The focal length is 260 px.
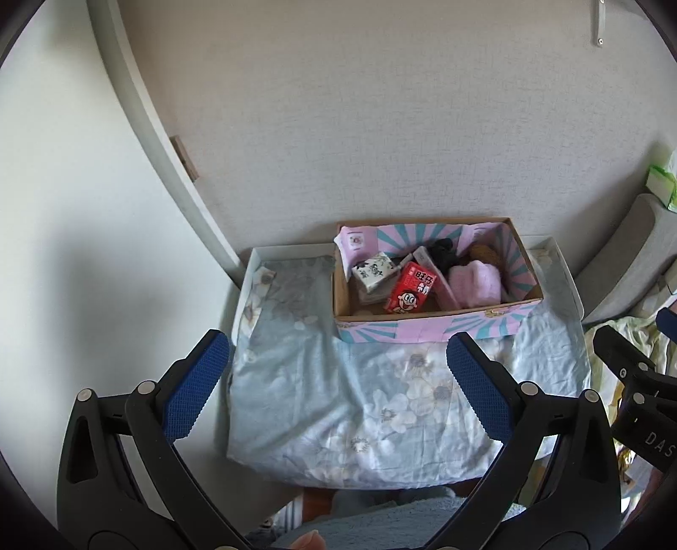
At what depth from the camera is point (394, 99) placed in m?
0.237

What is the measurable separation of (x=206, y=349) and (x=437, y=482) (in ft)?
1.222

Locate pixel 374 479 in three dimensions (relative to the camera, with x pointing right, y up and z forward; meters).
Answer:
(0.053, -0.287, 0.291)

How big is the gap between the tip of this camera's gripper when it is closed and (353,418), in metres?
0.269

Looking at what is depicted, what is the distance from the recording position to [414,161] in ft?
1.029

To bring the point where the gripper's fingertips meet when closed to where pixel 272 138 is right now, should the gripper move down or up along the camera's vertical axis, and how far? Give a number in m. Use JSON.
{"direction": "up", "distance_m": 0.211}

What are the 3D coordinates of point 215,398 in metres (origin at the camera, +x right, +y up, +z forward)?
(-0.198, -0.191, 0.358)

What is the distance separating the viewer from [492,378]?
7.2 cm

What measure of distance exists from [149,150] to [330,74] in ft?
0.802

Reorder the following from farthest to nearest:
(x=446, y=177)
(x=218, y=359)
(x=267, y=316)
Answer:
1. (x=267, y=316)
2. (x=446, y=177)
3. (x=218, y=359)

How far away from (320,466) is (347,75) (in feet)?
1.631

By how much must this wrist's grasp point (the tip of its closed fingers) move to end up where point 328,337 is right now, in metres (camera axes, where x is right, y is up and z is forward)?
(-0.014, -0.056, 0.280)

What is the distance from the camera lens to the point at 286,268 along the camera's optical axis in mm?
492

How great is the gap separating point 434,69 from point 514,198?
24.4 centimetres

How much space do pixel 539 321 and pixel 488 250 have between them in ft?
0.510

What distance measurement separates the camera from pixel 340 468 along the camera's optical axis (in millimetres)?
307

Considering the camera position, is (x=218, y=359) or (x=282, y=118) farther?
(x=282, y=118)

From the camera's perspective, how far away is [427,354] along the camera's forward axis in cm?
36.9

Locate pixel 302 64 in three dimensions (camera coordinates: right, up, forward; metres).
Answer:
(-0.036, 0.224, 0.198)

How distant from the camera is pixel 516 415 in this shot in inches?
2.21

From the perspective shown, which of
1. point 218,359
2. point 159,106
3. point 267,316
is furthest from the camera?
point 267,316

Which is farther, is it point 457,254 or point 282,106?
point 457,254

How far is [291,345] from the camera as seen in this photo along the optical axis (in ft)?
1.376

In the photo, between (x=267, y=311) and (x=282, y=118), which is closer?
(x=282, y=118)

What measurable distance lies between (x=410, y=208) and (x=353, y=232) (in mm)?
96

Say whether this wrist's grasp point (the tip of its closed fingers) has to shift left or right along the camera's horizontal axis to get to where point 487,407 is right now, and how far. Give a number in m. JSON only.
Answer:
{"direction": "right", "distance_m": 0.051}

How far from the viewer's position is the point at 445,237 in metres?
0.396
